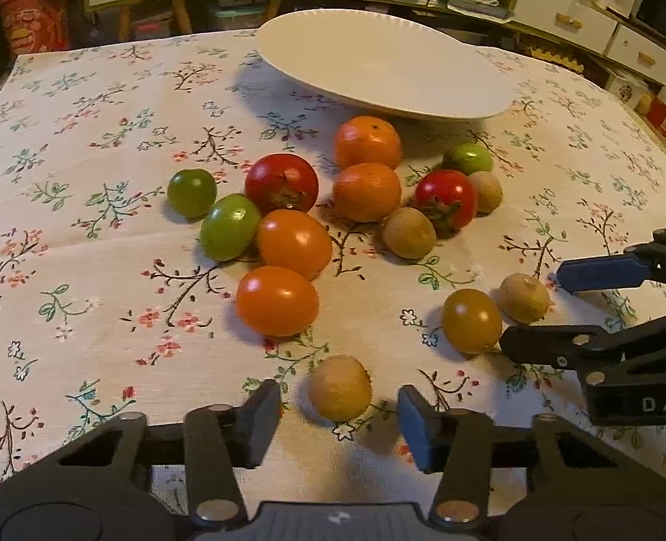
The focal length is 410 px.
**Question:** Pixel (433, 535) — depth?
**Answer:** About 5.2 cm

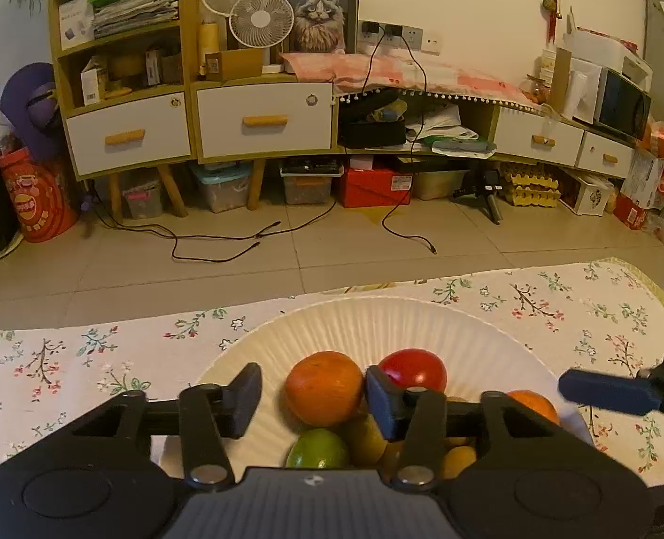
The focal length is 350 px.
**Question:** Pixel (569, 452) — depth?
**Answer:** About 5.6 cm

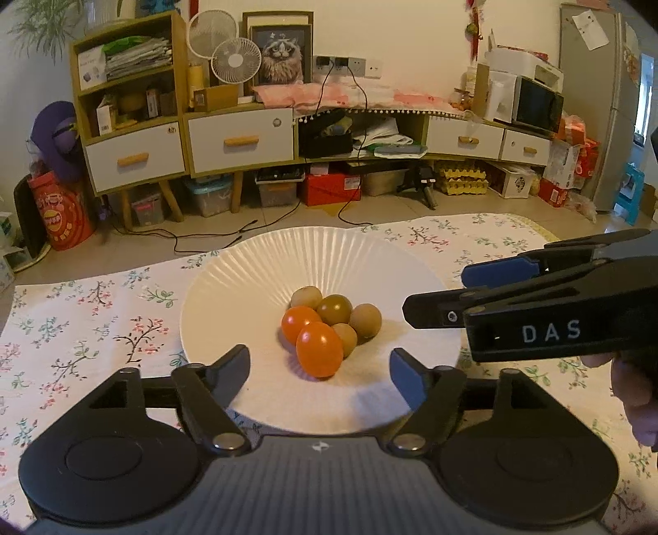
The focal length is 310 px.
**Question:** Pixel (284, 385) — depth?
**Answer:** About 19.4 cm

